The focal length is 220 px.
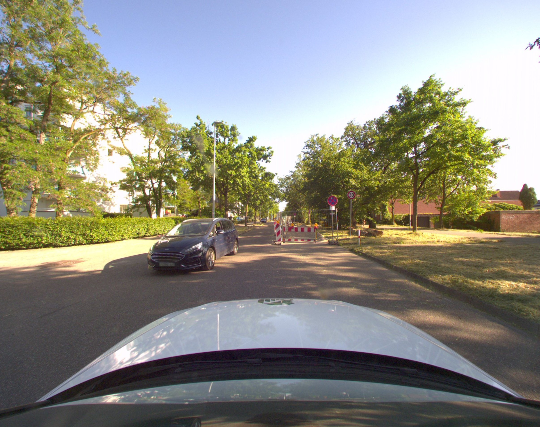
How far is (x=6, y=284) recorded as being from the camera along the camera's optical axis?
569 cm

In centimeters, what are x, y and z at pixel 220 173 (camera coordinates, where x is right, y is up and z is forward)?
(-458, 367, 2012)

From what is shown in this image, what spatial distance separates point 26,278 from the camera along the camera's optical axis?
6348mm

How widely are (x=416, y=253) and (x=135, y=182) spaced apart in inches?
991

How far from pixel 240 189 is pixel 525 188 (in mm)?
35826

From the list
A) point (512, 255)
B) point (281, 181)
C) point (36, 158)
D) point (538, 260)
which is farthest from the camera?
point (281, 181)

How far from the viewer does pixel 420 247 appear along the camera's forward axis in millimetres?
9569

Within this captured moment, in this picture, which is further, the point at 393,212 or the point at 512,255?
the point at 393,212

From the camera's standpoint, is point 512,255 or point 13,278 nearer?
point 13,278

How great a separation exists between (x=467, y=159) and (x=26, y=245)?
25017mm

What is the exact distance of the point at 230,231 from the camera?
8959 mm

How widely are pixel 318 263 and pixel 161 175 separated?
25121 millimetres

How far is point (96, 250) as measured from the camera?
10823 mm

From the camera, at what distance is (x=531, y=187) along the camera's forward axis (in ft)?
86.7

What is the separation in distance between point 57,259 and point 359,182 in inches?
813

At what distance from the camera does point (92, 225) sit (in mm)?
12431

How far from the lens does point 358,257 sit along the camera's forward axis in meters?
8.48

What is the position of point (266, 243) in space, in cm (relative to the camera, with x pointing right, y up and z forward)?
(-22, -186, 1375)

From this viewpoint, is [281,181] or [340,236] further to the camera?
[281,181]

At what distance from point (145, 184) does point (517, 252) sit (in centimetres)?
3043

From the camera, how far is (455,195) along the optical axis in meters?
24.6

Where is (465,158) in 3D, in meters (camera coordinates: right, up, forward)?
(12.34, 3.41, 13.61)

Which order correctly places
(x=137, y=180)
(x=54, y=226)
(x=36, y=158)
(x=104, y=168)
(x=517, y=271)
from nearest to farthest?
(x=517, y=271)
(x=54, y=226)
(x=36, y=158)
(x=137, y=180)
(x=104, y=168)
